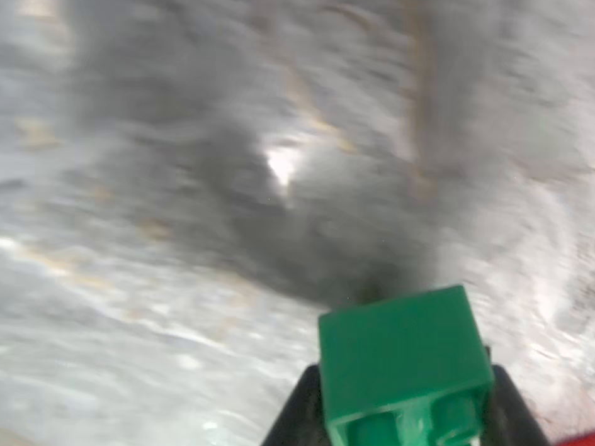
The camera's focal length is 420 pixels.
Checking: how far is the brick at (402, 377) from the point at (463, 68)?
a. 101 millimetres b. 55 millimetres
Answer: b
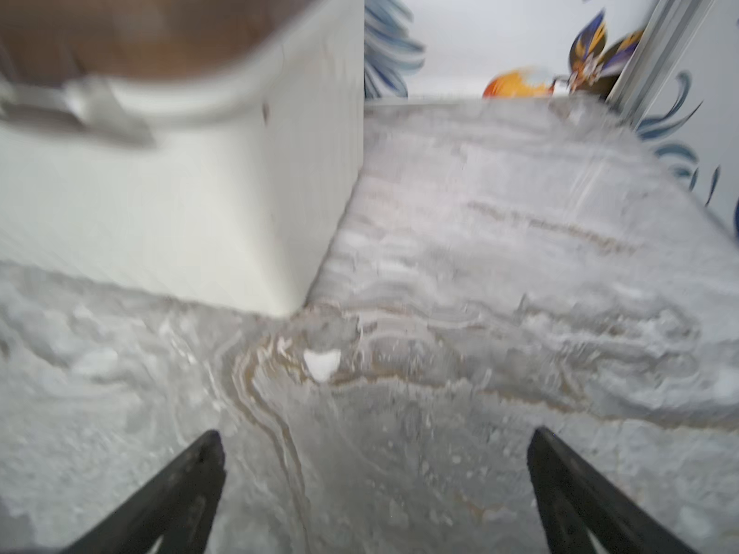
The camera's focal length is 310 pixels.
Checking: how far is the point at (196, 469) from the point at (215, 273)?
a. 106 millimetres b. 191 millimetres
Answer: a
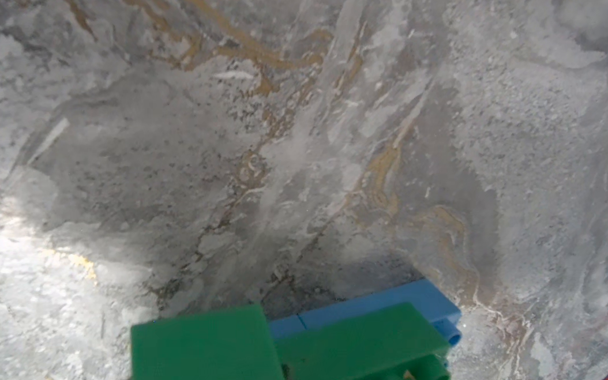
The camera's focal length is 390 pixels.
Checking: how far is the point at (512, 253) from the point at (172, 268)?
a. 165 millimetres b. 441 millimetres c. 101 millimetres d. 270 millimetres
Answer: a
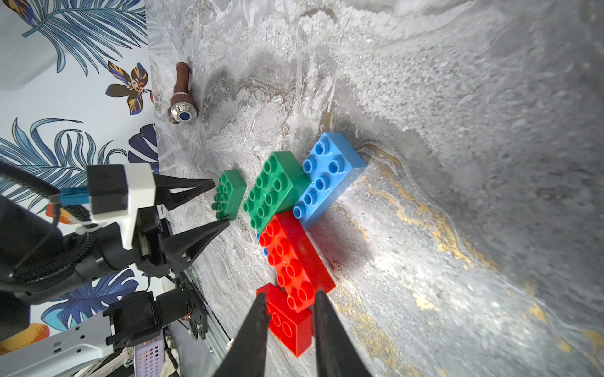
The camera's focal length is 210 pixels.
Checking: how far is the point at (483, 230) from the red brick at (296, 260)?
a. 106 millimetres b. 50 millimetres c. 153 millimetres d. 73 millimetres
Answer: a
